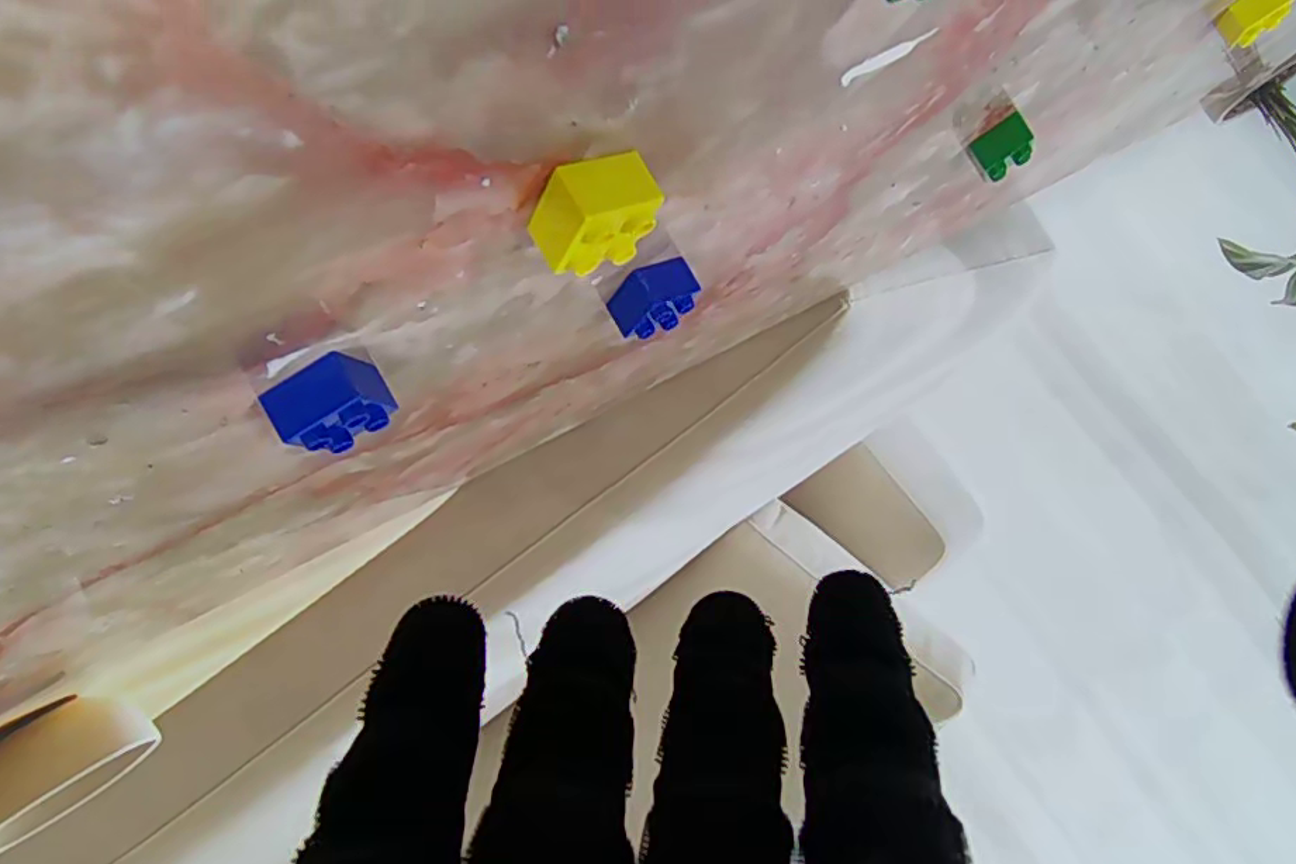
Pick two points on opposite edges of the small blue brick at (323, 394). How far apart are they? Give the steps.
True size: about 3.4 cm
Endpoints: (306, 366), (354, 445)
Apparent size = sqrt((354 - 306)^2 + (445 - 366)^2) = 92 px
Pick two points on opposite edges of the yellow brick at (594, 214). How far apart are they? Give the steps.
True size: about 4.5 cm
Endpoints: (530, 234), (662, 193)
Apparent size = sqrt((662 - 530)^2 + (234 - 193)^2) = 138 px
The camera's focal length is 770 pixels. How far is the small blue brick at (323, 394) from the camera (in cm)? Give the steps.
Depth = focal length * true size / apparent size = 770 * 3.4 / 92 = 28.5 cm
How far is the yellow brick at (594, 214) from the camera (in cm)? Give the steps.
Depth = focal length * true size / apparent size = 770 * 4.5 / 138 = 25.1 cm
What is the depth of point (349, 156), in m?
0.180
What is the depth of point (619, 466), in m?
0.581
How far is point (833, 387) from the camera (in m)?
0.652
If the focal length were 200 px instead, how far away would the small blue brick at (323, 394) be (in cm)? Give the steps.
Depth = focal length * true size / apparent size = 200 * 3.4 / 92 = 7.4 cm
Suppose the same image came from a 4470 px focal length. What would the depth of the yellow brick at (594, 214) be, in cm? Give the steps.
Depth = focal length * true size / apparent size = 4470 * 4.5 / 138 = 145.8 cm
